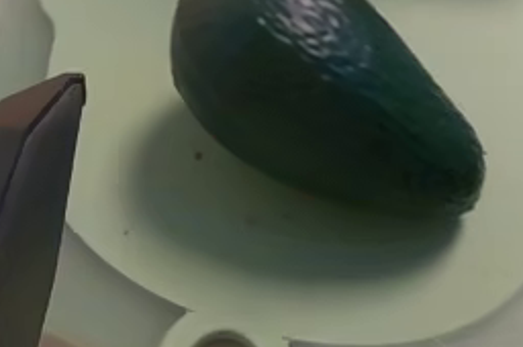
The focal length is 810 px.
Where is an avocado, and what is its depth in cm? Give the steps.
Location: (293, 70)
Edges: (258, 169), (394, 33)
Span in pixels = √((394 - 258)² + (169 - 33)²) = 192 px
Physical span ≈ 4.5 cm
Depth = focal length · physical span / span in pixels = 810 · 4.5 / 192 = 19.0 cm
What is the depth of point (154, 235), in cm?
20.7
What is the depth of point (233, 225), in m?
0.207
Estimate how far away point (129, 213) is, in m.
0.211
